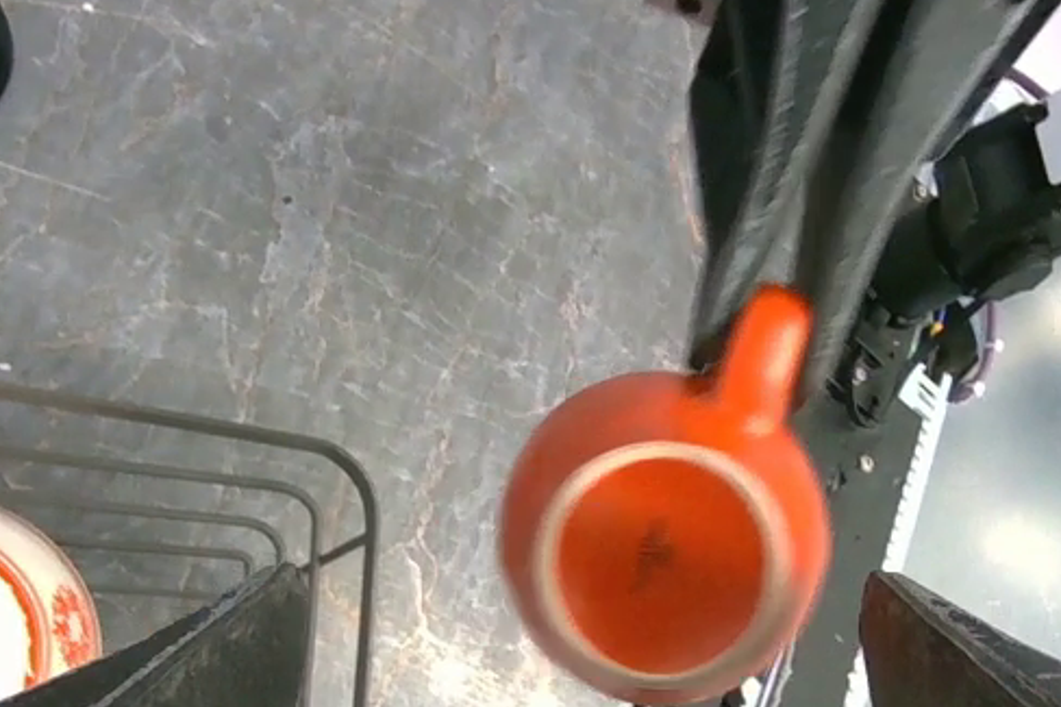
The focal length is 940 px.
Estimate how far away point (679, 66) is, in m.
0.577
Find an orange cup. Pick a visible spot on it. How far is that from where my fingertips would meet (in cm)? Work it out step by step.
Where the fingertips would meet: pixel (585, 588), depth: about 14.9 cm
Orange cup: pixel (662, 512), depth: about 15.4 cm
Forward = object depth - fingertip depth = 15.4 - 14.9 = 0.5 cm
Right of the fingertips: about 1.2 cm
Down from the fingertips: about -1.2 cm
Straight-line distance = sqrt(forward^2 + right^2 + down^2) = sqrt(0.5^2 + 1.2^2 + (-1.2)^2) = 1.8 cm
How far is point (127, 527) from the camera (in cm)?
35.6
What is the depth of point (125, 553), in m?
0.353
